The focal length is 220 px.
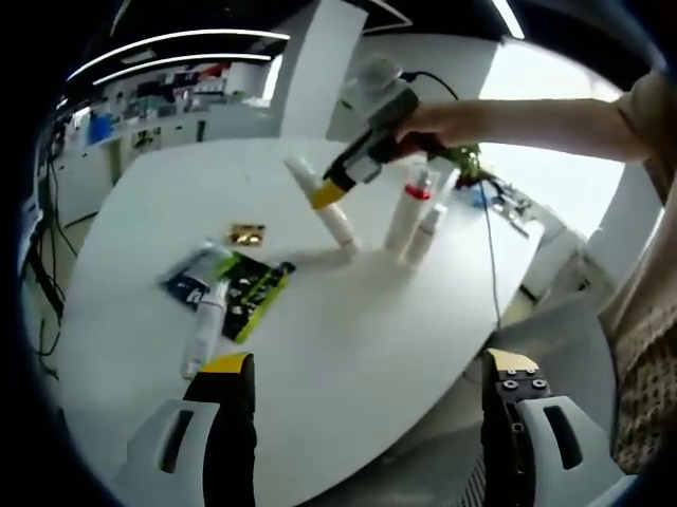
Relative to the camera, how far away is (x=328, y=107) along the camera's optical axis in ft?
7.943

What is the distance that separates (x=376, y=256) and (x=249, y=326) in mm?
236

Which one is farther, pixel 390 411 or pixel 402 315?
pixel 402 315

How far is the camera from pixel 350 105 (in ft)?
0.659

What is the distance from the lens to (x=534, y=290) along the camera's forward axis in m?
1.754

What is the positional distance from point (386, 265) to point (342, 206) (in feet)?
0.657

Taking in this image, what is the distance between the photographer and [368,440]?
0.155 meters

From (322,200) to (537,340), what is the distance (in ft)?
1.178

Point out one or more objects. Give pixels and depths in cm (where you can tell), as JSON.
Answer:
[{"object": "white bottle", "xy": [204, 330], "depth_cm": 16.5}, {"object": "round white table", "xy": [349, 327], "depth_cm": 25.5}, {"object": "cable", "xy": [492, 254]}]

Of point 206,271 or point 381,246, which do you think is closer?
point 206,271

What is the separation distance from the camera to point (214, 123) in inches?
32.24

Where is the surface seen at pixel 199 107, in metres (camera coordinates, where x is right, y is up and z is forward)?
(-2.785, 2.646, 2.426)

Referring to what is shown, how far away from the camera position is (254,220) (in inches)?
14.52

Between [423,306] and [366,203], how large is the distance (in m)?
0.323

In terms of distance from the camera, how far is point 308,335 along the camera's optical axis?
23.2 cm

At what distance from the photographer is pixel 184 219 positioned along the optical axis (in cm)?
31.4

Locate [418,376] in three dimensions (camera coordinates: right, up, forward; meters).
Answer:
(0.066, -0.132, 0.223)

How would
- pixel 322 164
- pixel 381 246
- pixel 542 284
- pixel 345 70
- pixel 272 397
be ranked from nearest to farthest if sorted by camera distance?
1. pixel 272 397
2. pixel 381 246
3. pixel 322 164
4. pixel 542 284
5. pixel 345 70
